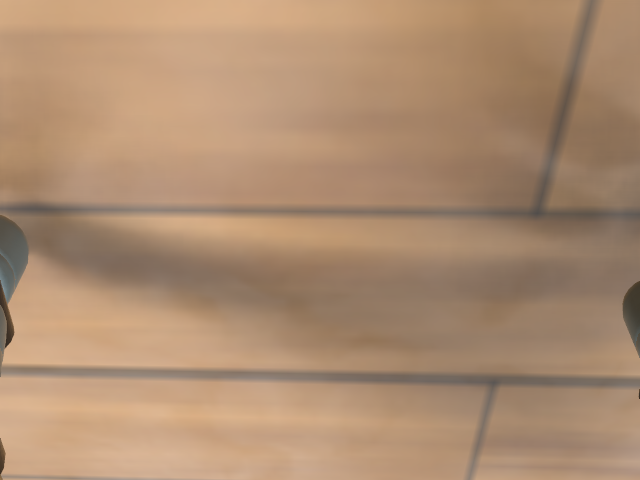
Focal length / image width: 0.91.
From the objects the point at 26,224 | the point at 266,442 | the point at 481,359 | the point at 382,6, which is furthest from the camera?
the point at 266,442

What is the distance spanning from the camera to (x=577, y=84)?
0.390 ft

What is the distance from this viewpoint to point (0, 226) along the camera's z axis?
0.124 meters

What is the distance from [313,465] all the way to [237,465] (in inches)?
1.07

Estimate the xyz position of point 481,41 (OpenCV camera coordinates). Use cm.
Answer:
(3.2, -3.9, 11.4)

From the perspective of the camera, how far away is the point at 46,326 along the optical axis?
168mm

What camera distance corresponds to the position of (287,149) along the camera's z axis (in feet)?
0.427

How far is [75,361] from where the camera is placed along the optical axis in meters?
0.177

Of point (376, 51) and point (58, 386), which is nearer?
point (376, 51)

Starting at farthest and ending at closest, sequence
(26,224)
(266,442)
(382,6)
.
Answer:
(266,442) > (26,224) > (382,6)

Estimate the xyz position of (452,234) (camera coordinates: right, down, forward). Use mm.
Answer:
(32, -1, 143)

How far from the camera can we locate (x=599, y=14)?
110 millimetres

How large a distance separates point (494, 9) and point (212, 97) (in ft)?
0.192

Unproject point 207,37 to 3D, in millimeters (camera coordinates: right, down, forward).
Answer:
(-22, -40, 116)

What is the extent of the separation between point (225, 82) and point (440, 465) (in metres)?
0.151

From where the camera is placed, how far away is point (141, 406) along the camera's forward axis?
7.44 inches

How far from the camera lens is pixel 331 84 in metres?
0.121

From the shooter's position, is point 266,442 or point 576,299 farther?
point 266,442

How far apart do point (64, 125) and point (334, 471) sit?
0.482 ft

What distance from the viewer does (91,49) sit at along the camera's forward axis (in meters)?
0.118

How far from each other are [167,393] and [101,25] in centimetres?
11.4

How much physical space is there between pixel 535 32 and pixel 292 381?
0.117 m

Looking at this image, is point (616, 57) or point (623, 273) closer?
point (616, 57)
